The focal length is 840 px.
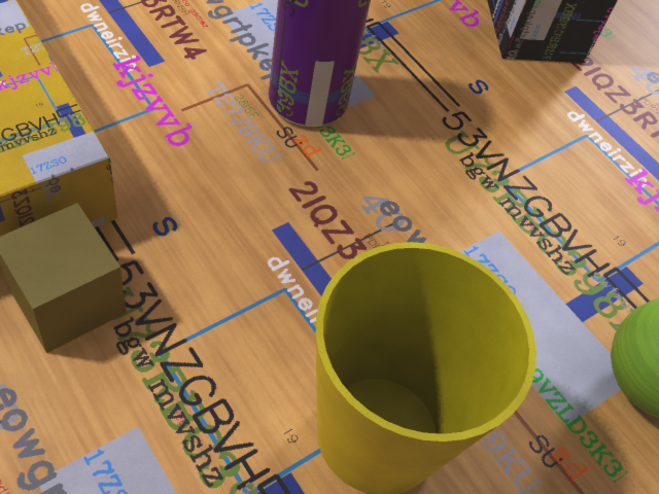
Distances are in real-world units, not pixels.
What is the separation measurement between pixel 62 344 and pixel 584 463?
277 millimetres

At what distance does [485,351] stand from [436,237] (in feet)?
0.445

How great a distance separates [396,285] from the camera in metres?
0.383

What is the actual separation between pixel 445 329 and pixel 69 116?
229 mm

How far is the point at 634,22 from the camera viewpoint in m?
0.646

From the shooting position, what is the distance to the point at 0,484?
0.388 metres

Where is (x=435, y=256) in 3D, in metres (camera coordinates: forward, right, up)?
(0.368, 0.046, -0.004)

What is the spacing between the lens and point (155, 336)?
442mm

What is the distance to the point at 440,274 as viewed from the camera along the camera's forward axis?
375 mm

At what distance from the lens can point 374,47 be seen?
0.591 metres

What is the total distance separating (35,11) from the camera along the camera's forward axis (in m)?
0.567

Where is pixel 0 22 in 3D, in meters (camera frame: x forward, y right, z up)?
(0.479, -0.191, 0.130)

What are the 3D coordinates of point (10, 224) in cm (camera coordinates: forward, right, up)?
(43.3, -16.7, 1.2)

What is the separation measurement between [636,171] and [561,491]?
9.22 inches

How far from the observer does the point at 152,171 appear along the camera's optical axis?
1.653 feet

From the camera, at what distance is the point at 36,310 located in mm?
393
